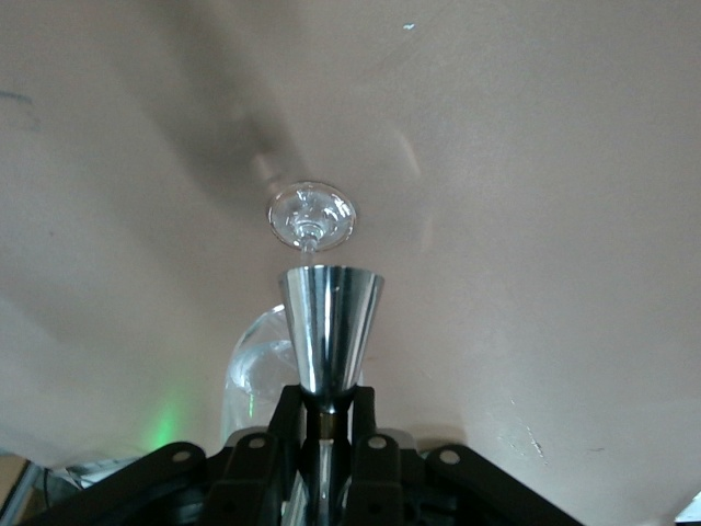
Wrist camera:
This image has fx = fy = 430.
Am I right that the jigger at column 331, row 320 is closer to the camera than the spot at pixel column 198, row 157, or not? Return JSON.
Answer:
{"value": true}
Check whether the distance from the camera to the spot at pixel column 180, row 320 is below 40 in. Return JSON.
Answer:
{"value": true}
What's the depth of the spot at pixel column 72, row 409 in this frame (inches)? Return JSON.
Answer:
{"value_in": 23.0}
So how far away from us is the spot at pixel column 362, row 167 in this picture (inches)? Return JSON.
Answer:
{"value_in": 12.0}
